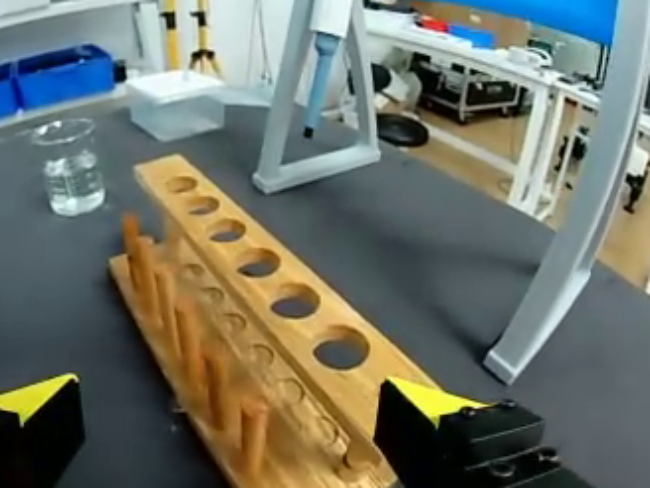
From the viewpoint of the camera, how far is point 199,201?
234 millimetres

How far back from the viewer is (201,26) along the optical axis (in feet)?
5.74

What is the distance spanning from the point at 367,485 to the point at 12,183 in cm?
49.3

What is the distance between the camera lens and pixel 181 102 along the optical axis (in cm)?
49.9

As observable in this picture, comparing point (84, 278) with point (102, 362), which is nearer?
point (102, 362)

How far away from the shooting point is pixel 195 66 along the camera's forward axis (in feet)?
6.07

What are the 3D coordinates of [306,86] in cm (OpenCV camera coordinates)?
(-10.1, -109.9, 279.2)

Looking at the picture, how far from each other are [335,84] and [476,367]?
294.0cm

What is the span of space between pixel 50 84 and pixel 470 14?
9.198 feet

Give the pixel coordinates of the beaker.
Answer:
[66, 165]

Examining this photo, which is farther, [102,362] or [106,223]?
[106,223]

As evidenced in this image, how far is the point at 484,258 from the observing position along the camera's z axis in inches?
13.99

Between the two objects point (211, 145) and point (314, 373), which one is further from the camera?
point (211, 145)

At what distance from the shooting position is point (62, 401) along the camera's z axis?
8.8cm

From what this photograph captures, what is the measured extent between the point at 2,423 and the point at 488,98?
143.46 inches

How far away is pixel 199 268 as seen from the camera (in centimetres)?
29.2

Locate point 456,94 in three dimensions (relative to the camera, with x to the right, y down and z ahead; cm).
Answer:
(106.5, -112.6, 299.8)

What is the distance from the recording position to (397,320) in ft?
0.94
